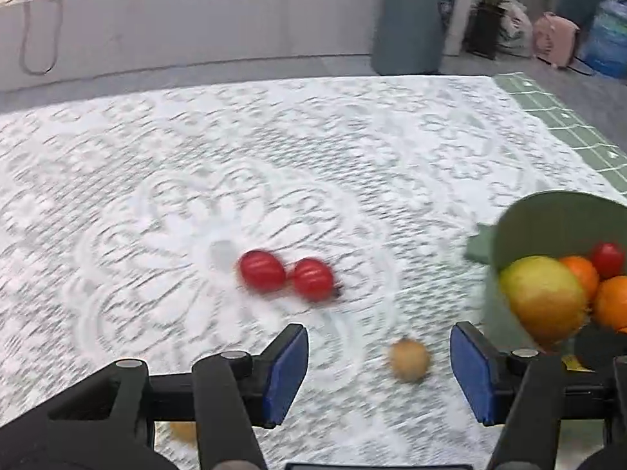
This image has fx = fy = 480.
Question: If you stuck a marker halfway between the small tan-brown round fruit seen at 409,357 and the small red round fruit seen at 313,282, which side of the marker would the small red round fruit seen at 313,282 be on, left or right? Format: JSON
Answer: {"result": "left"}

Question: To make the red cherry tomato seen at 263,273's bounding box enclose the small tan-brown round fruit seen at 409,357 as well, do you extend it on the left or right side? Format: JSON
Answer: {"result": "right"}

